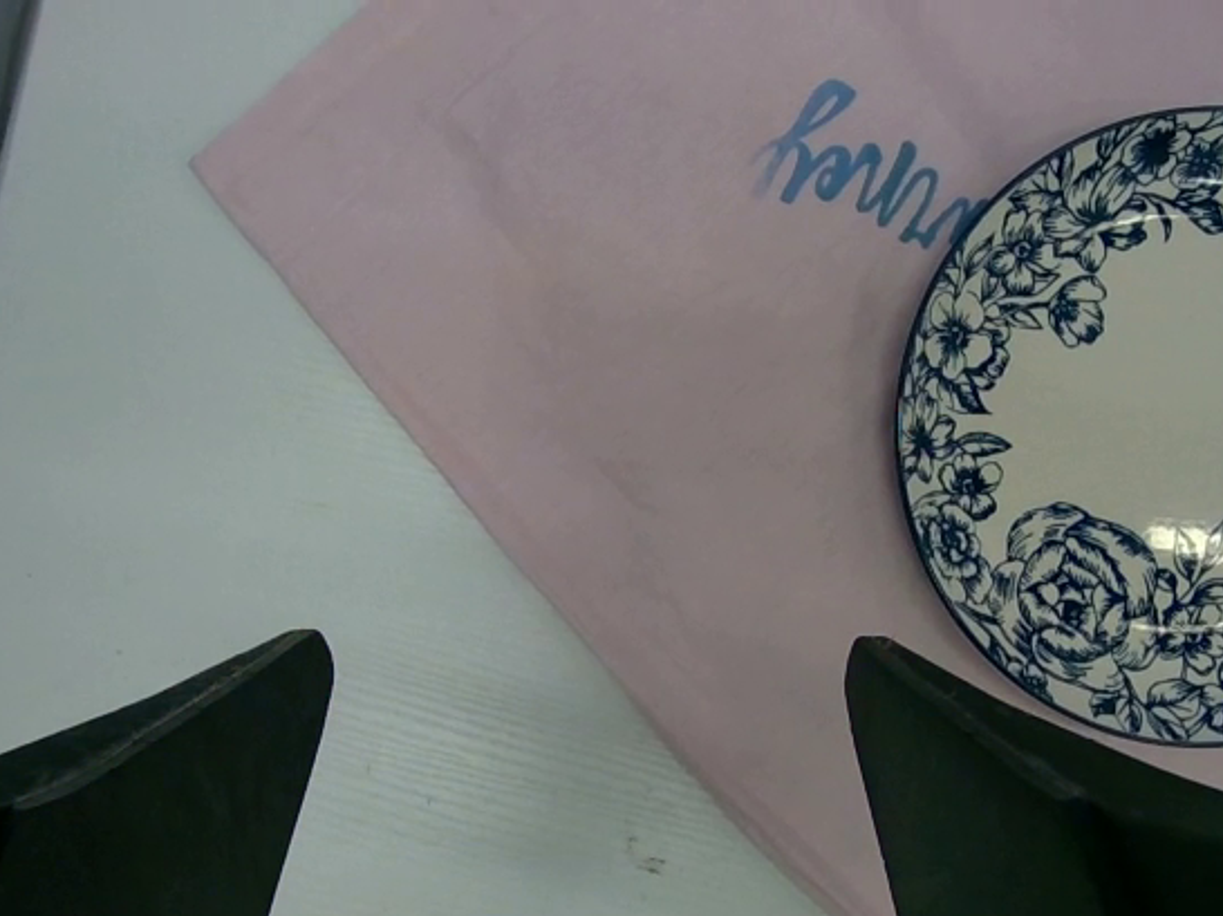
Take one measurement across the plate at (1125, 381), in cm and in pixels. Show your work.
Actual size ≈ 20.7 cm
Edges: (1121, 124), (1121, 733)
Apparent size = 733 - 124 = 609 px
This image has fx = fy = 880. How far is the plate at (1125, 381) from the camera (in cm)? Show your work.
Distance from the camera = focal length · actual size / apparent size = 880 · 20.7 / 609 = 29.9 cm
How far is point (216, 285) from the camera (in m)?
0.31
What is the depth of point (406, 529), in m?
0.31
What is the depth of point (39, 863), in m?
0.08
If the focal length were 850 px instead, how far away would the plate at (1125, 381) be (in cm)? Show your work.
Distance from the camera = focal length · actual size / apparent size = 850 · 20.7 / 609 = 28.9 cm
